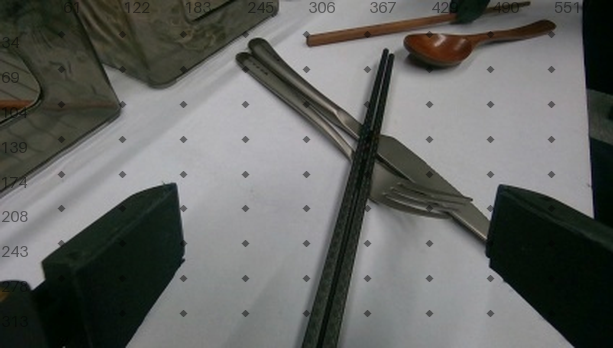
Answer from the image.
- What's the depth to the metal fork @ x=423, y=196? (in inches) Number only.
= 6.4
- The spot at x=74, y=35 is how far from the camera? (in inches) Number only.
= 6.0
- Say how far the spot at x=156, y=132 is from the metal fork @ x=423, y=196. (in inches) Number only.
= 6.1
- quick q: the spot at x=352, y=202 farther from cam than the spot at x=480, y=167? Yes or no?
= no
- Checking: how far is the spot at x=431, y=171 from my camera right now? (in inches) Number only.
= 6.9
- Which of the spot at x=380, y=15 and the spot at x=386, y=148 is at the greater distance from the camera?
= spot at x=380, y=15
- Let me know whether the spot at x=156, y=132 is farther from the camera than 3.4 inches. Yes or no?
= yes
